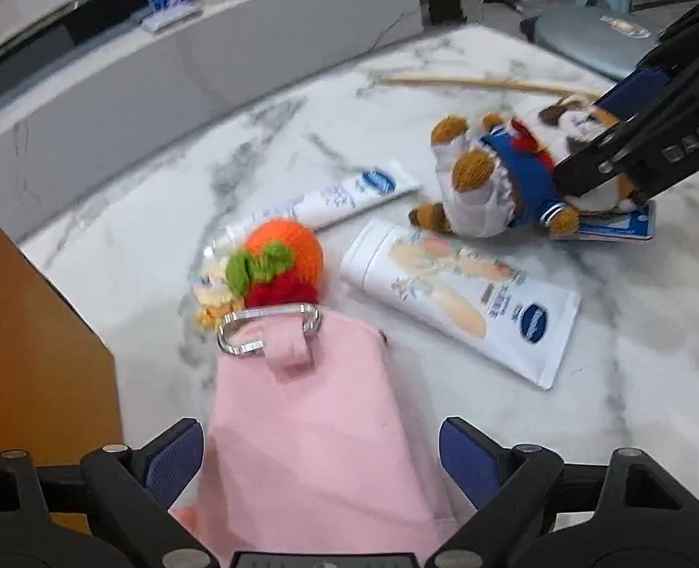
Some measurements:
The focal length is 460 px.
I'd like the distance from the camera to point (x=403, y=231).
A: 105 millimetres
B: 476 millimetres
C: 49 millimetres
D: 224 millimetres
D
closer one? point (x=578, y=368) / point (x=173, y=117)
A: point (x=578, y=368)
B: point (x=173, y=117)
A
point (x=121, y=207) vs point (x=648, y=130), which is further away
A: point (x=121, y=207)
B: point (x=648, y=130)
A
